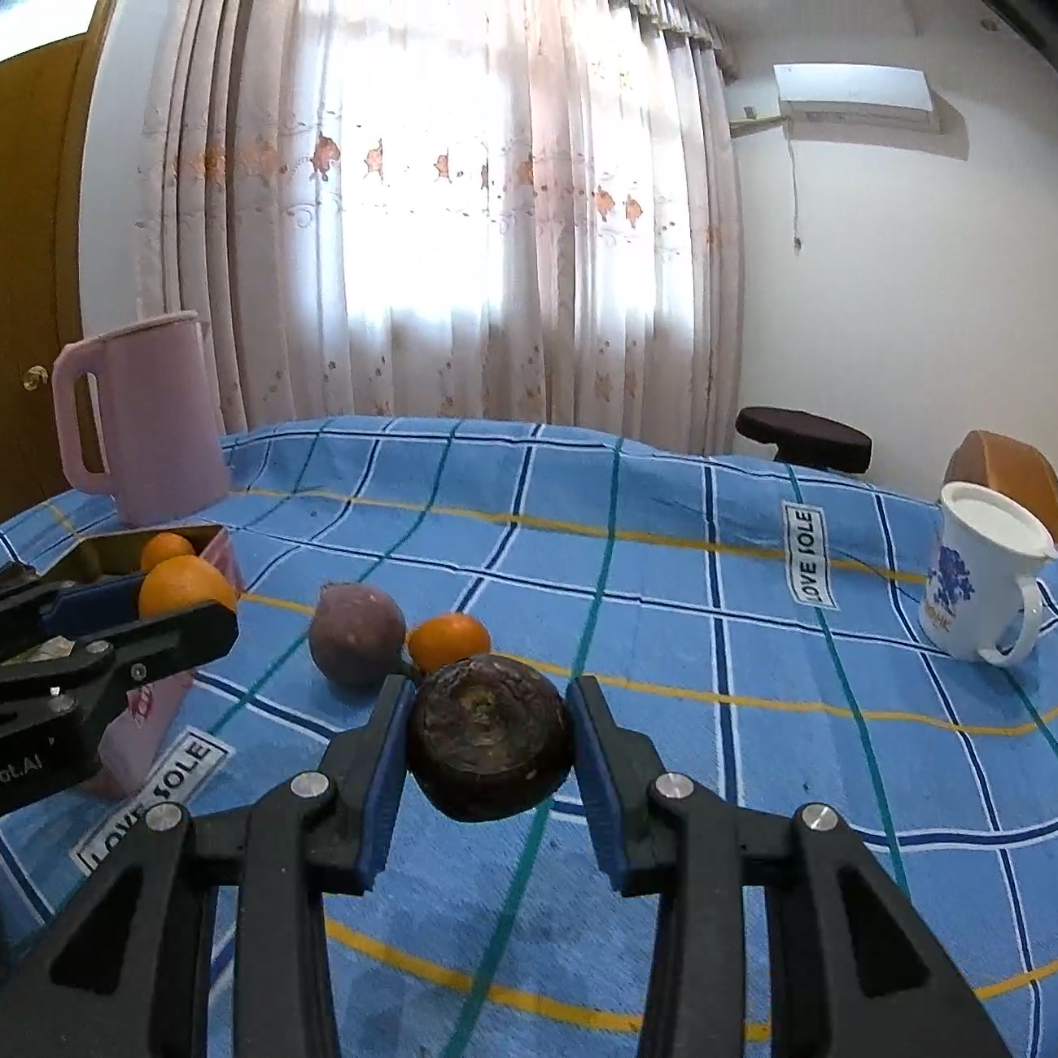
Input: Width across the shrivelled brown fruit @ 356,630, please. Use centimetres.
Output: 4.5 centimetres.
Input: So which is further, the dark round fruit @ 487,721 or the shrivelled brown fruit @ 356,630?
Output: The shrivelled brown fruit.
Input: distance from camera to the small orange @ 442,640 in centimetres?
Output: 23.4 centimetres.
